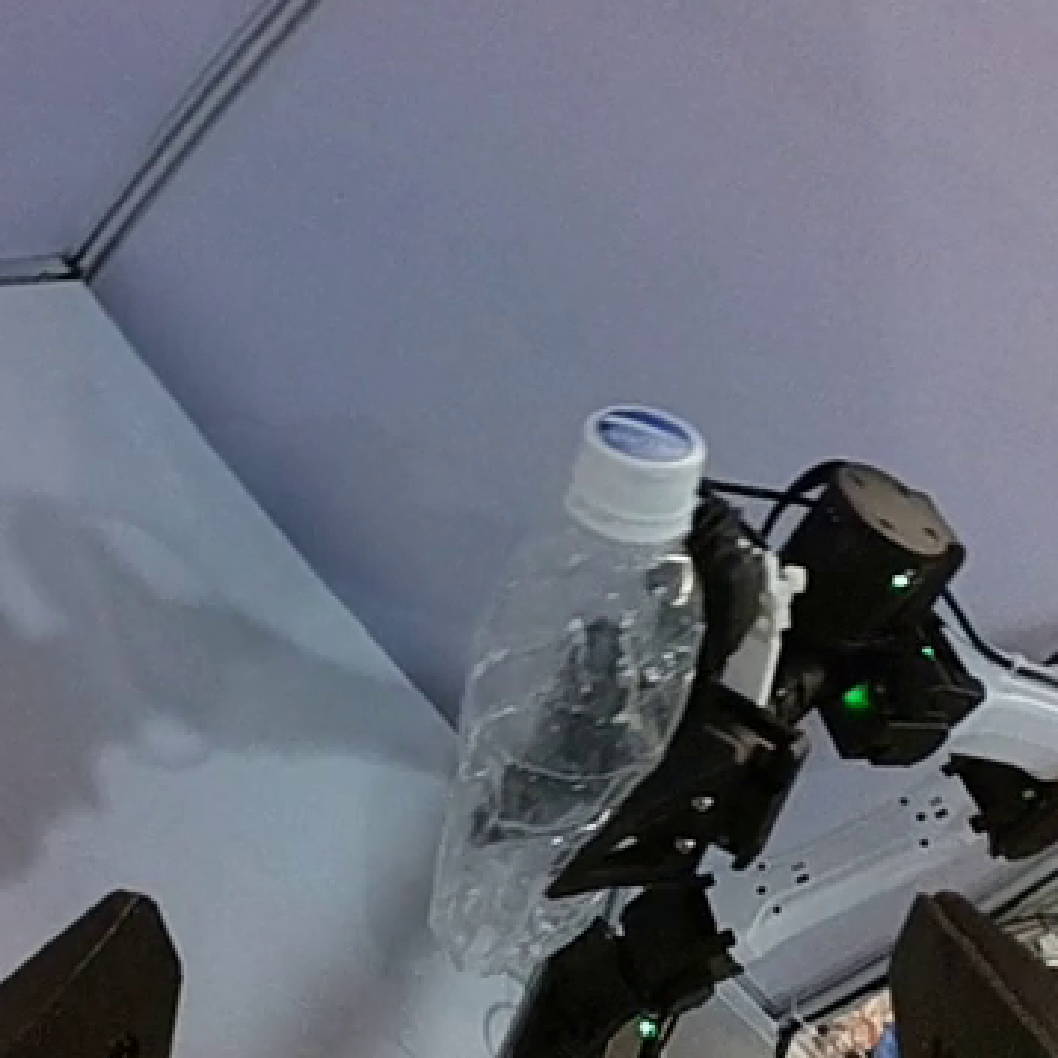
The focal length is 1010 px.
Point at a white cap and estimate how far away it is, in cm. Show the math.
Location: (638, 460)
Edge pixels: (621, 539), (653, 410)
Apparent span = sqrt((653 - 621)^2 + (539 - 410)^2) = 133 px
True span ≈ 3.3 cm
Distance = focal length * true span / apparent span = 1010 * 3.3 / 133 = 25.1 cm
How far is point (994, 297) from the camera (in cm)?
73.4
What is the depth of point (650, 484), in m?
0.229
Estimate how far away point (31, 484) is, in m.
0.648
